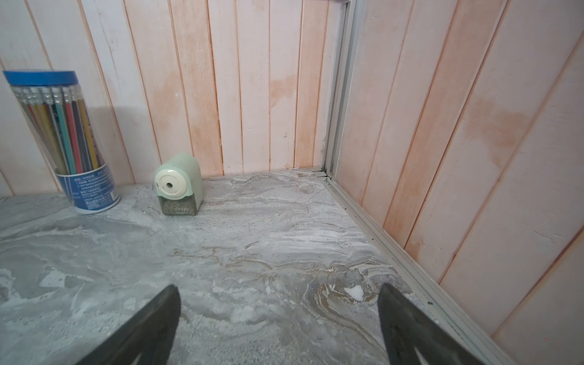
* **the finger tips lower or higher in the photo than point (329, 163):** lower
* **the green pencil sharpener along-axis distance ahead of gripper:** 8.6 inches
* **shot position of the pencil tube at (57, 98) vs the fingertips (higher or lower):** higher
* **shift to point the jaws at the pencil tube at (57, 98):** 11.8 inches left, then 2.3 inches up
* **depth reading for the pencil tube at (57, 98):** 10.7 inches
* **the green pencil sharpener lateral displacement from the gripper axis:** 6.3 inches left
